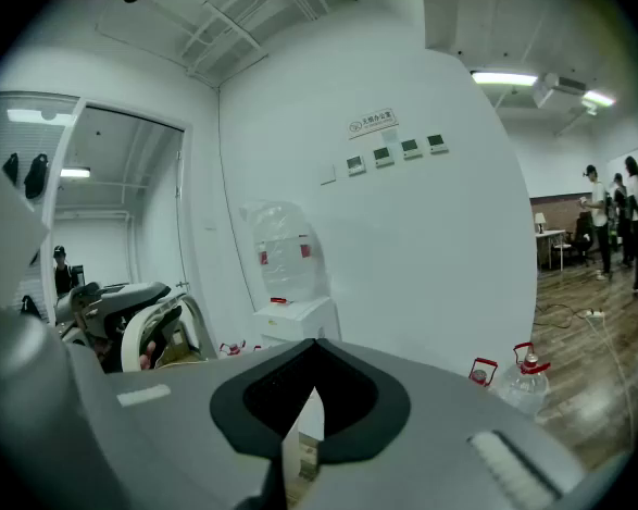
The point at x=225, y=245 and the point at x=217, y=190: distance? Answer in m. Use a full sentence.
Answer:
The point at x=225, y=245 and the point at x=217, y=190 are 0.445 m apart.
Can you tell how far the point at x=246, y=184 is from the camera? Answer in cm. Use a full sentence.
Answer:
The point at x=246, y=184 appears at a camera distance of 103.1 cm.
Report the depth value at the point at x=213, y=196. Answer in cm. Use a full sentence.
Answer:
The camera sees the point at x=213, y=196 at a depth of 116.2 cm.
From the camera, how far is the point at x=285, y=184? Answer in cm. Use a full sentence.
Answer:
The point at x=285, y=184 is at a depth of 89.3 cm.
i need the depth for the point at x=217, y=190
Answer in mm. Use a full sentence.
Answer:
In camera coordinates, the point at x=217, y=190 has a depth of 1139 mm.
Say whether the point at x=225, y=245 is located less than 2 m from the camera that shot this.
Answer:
yes
